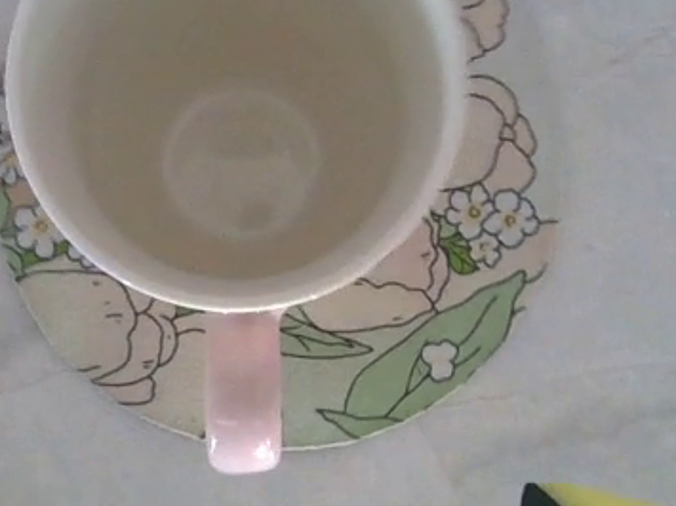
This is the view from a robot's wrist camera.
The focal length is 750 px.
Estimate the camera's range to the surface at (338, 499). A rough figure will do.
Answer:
0.23 m
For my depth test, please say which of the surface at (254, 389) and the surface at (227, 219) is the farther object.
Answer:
the surface at (227, 219)
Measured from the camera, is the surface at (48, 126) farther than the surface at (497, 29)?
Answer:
nope
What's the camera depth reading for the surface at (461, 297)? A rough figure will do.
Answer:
0.24 m
